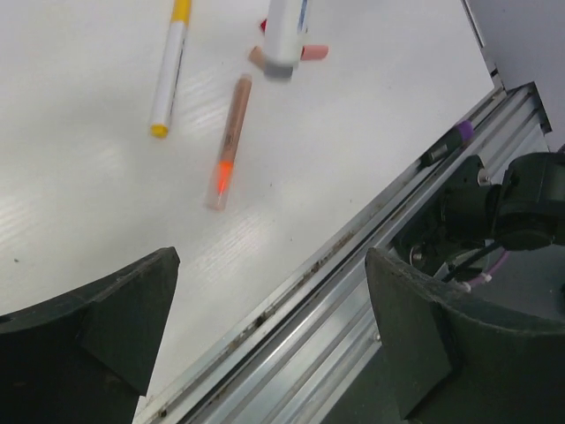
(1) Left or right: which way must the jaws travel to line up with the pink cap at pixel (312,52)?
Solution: right
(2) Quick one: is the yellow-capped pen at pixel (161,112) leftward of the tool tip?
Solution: Yep
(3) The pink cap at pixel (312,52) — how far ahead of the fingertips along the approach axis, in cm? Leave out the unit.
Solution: 25.2
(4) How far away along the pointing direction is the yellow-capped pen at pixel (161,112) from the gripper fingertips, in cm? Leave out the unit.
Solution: 14.1
